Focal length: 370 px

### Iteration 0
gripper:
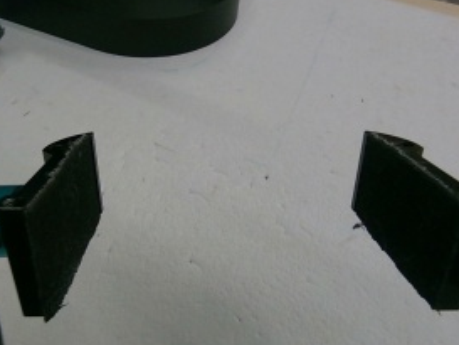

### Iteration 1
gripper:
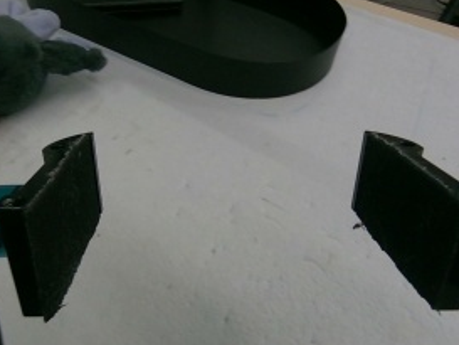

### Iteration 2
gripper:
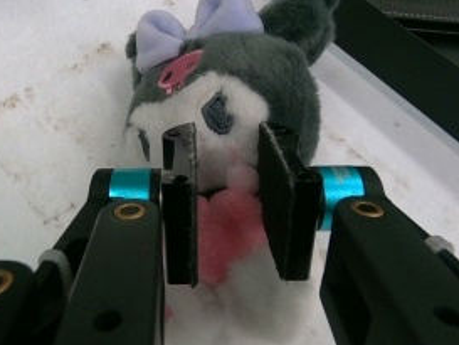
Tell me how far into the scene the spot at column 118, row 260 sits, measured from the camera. roughly 60 millimeters
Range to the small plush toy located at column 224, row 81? roughly 107 millimeters
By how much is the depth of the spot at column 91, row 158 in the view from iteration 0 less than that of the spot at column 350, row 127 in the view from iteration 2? 67 millimeters
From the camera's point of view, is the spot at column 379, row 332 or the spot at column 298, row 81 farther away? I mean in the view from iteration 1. the spot at column 298, row 81
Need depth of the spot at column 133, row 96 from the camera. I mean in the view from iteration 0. roughly 232 millimeters
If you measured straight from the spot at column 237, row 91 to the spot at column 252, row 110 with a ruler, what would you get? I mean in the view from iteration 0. roughly 20 millimeters
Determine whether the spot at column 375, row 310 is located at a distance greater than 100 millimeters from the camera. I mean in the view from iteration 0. yes
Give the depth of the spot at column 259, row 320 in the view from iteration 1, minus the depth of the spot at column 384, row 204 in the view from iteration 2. 81 millimeters
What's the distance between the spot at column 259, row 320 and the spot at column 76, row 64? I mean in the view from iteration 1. roughly 184 millimeters
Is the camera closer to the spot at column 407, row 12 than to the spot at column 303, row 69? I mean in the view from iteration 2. no
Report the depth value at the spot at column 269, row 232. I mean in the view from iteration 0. roughly 179 millimeters
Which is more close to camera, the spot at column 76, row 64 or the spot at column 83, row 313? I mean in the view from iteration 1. the spot at column 83, row 313
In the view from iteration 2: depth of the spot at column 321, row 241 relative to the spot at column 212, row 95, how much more roughly 33 millimeters
